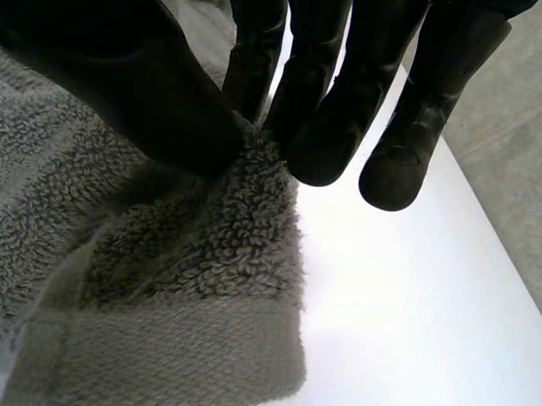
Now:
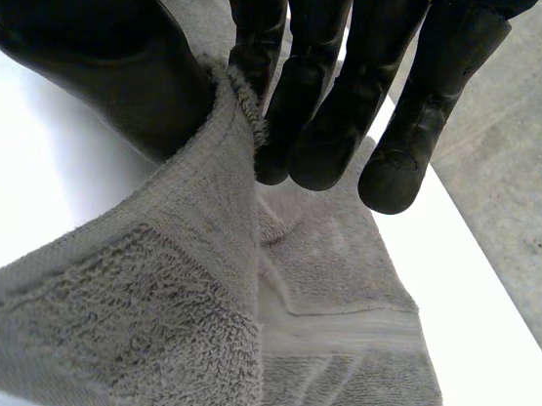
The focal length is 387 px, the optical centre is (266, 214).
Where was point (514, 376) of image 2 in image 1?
[532, 370]
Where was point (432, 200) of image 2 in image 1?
[457, 196]
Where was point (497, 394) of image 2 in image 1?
[516, 386]
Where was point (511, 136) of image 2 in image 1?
[540, 135]
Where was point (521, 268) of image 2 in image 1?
out of view
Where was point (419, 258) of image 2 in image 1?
[444, 251]
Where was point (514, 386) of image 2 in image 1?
[532, 380]
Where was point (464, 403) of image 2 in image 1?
[484, 392]
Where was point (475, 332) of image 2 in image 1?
[495, 326]
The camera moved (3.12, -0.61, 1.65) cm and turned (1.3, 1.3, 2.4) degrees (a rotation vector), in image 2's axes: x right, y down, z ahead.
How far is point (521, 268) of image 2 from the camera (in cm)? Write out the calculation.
Match in image 1: out of view, so can't triangulate
Depth ~ 60.8 cm
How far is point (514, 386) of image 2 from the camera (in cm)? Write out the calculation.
Match in image 1: (532, 380)
Lens distortion: small
Corrected for the turn = (532, 380) rotated by (-1.3, -1.3, -2.4) degrees = (529, 377)
Parallax in x = 529 - 514 = 15 px
Pixels from centre = 529 - 266 = 263 px
Depth = (focal length * move right - pixels from centre * move ahead) / parallax = (387 * 3.12 - 263 * 1.65) / 15 = (1207.44 - 433.95) / 15 = 773.49 / 15 = 51.6 cm
